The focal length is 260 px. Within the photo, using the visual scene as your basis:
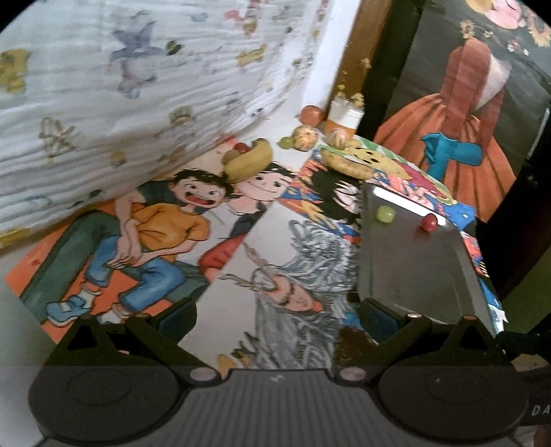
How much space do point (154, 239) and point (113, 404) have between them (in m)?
0.186

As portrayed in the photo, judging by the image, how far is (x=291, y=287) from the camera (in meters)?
0.210

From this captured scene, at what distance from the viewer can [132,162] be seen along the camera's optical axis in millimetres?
197

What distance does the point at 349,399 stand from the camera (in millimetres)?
48

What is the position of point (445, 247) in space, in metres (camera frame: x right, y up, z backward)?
(0.269, -0.015, -0.344)

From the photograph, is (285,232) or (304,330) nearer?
(304,330)

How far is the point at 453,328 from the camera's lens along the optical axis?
2.97 inches

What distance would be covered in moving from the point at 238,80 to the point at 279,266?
24.0 centimetres

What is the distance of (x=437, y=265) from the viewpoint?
0.302 m

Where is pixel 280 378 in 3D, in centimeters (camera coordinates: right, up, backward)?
(0.1, -3.5, -5.8)

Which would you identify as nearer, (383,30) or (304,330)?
(304,330)

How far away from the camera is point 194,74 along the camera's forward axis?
20.4cm

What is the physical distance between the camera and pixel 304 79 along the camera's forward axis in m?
0.586

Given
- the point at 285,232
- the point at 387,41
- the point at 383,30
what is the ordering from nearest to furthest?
the point at 285,232 < the point at 383,30 < the point at 387,41

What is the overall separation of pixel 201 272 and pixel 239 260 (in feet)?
0.113

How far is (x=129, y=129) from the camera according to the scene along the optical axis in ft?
0.559

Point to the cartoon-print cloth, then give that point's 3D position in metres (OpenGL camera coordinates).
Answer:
(172,219), at (-0.101, 0.018, -0.234)

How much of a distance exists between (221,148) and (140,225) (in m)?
0.200
